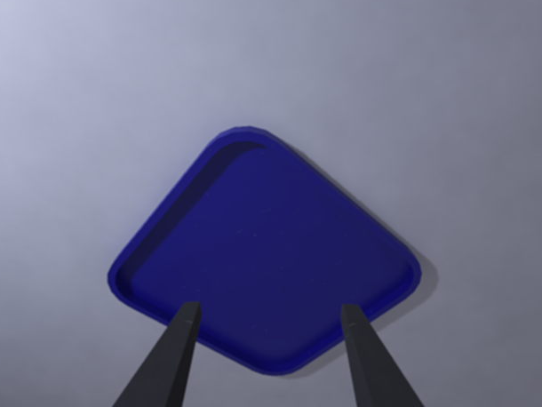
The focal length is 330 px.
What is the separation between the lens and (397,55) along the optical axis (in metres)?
0.23

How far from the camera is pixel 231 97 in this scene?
0.817 ft

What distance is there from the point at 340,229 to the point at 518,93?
0.570 feet

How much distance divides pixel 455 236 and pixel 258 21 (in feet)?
0.85

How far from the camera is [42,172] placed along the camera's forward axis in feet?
0.92

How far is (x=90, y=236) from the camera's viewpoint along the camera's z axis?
0.32m

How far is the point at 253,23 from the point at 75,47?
0.420 ft

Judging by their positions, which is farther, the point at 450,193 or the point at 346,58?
the point at 450,193

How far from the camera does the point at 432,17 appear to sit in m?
0.22

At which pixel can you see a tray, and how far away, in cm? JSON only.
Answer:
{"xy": [262, 255], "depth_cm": 32.3}

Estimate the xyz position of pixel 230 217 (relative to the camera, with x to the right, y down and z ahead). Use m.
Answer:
(-0.037, 0.013, 0.300)

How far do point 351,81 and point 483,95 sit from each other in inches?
4.03

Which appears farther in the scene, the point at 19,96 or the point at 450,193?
the point at 450,193

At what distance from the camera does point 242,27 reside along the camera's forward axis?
225 mm

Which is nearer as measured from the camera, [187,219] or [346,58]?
[346,58]

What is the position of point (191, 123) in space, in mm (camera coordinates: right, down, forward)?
(-63, -63, 260)

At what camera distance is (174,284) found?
34.3 cm

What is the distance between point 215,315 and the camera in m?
0.37
